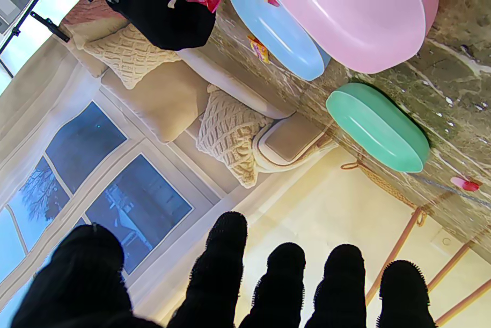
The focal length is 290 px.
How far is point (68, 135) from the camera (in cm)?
84.5
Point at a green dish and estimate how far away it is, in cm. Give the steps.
Location: (368, 116)
Opposite edges: (338, 89), (423, 168)
Span in pixels = sqrt((423 - 338)**2 + (168 - 89)**2) = 116 px
True span ~ 12.3 cm
Depth = focal length * true span / span in pixels = 290 * 12.3 / 116 = 30.8 cm
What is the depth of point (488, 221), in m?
0.357
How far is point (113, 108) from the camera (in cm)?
82.5
